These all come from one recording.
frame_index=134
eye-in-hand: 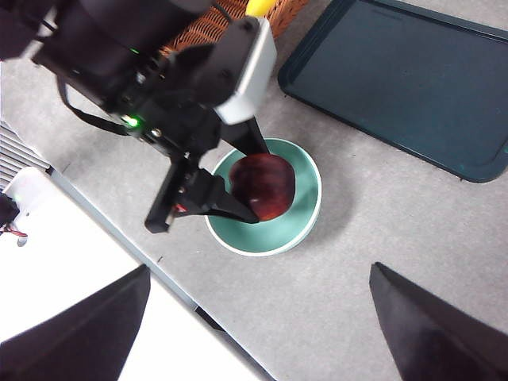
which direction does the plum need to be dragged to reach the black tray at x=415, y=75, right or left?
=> right
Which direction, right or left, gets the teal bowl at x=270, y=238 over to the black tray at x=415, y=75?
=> right
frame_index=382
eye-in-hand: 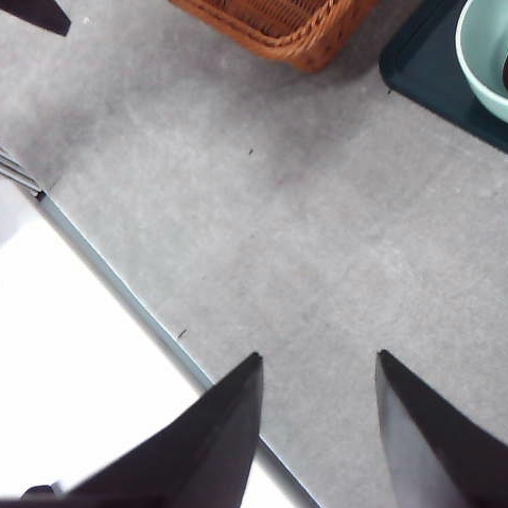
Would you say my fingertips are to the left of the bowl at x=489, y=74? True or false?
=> True.
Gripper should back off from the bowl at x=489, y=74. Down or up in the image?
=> down
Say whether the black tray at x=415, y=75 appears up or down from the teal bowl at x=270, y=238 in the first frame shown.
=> up
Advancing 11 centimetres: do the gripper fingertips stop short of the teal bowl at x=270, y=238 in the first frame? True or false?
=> True.
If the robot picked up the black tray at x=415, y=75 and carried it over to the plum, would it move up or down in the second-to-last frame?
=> down
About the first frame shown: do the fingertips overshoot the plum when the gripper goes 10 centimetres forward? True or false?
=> False.
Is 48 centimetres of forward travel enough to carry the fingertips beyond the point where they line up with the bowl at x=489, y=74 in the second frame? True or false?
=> True.
